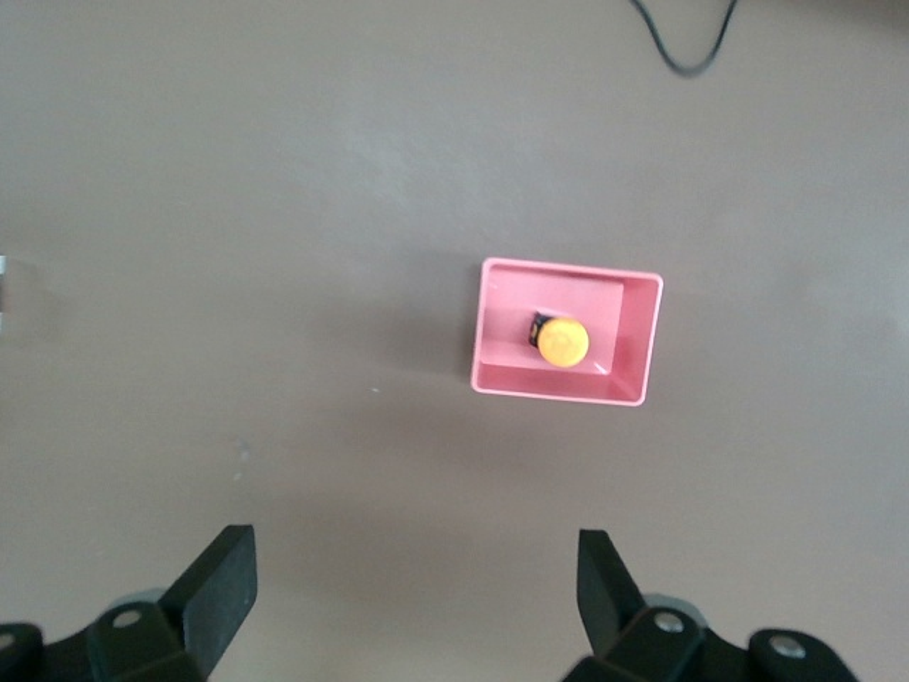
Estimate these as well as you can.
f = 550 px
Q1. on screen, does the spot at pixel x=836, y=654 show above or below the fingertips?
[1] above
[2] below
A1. [2]

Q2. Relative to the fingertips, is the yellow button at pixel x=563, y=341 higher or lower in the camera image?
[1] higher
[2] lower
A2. [1]

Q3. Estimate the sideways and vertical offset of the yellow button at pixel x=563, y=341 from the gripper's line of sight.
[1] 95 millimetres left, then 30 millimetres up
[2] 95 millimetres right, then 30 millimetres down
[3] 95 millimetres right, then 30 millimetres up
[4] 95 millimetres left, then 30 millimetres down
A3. [3]

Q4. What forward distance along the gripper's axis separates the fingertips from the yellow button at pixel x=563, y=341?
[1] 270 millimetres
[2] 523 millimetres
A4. [1]

